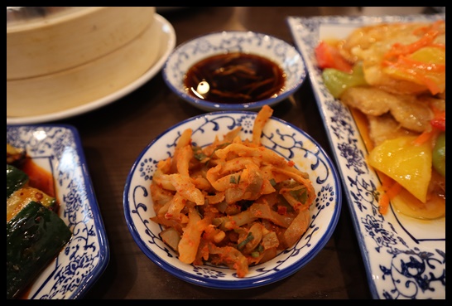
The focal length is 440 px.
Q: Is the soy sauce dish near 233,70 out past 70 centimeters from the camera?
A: no
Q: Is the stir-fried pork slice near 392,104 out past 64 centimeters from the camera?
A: no
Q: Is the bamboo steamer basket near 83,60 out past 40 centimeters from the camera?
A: no
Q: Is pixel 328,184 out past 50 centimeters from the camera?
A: no
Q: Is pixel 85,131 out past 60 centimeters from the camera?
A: no
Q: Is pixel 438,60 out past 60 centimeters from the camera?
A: no
